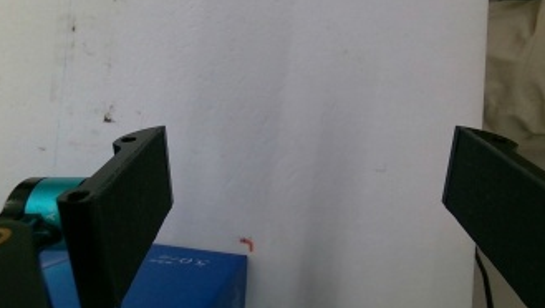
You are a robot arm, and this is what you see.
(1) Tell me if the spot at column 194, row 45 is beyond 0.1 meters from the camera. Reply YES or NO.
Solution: YES
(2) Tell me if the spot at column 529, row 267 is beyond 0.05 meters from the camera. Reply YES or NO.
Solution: YES
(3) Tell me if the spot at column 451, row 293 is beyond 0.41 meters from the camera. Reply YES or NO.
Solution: NO
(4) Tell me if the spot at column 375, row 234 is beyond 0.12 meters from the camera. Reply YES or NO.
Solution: YES
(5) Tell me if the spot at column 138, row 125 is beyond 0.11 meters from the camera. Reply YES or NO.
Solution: YES
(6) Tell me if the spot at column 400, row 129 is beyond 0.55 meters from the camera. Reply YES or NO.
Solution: NO
